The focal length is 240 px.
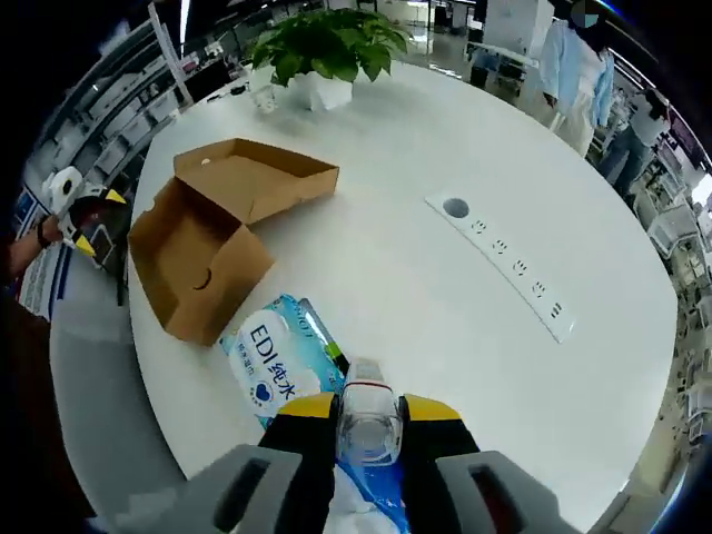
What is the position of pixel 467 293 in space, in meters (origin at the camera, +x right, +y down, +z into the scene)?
(0.122, 0.008, 0.273)

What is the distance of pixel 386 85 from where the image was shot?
0.533 metres

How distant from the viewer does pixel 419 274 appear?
28.5 centimetres

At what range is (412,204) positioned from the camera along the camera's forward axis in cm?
32.8

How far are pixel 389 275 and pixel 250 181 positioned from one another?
25.4 cm

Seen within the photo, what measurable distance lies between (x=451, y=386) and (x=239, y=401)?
0.828 ft

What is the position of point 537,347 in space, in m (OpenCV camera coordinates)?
(0.218, 0.079, 0.240)

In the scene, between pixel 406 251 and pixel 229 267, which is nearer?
pixel 229 267

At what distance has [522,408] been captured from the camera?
0.213m

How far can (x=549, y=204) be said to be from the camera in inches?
12.88

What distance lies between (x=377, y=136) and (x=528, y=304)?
40.6cm

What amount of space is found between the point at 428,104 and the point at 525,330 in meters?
0.584

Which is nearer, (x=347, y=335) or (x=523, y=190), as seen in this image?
(x=347, y=335)

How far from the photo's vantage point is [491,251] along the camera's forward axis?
293 mm

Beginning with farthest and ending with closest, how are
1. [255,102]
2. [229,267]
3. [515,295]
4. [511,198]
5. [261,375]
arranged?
[255,102] → [511,198] → [515,295] → [229,267] → [261,375]

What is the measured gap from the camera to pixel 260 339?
0.198 metres

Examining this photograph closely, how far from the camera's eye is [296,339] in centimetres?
20.4

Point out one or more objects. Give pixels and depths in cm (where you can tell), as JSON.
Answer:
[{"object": "shoe box", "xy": [211, 239], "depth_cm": 32.2}, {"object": "white power strip", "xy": [506, 267], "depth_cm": 28.3}, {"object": "soft pack", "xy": [278, 367], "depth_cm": 18.5}, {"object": "clear small bottle", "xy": [369, 417]}]
